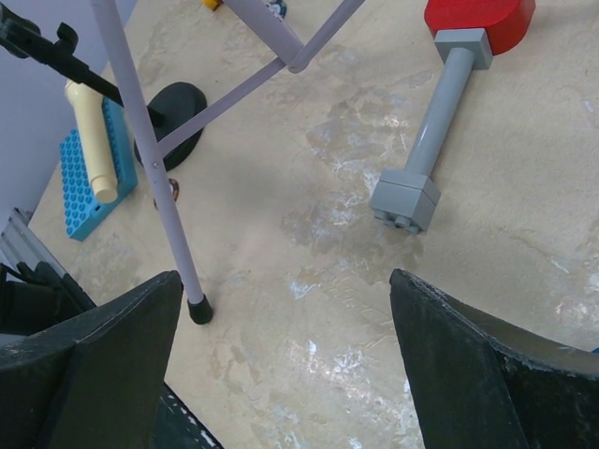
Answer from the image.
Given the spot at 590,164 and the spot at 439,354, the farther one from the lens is the spot at 590,164.
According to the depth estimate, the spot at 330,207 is 33.0 centimeters from the camera.
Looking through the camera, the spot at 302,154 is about 36.3 centimeters away.
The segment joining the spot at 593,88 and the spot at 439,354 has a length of 23.5 centimeters.
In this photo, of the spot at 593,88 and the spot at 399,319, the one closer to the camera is the spot at 399,319.
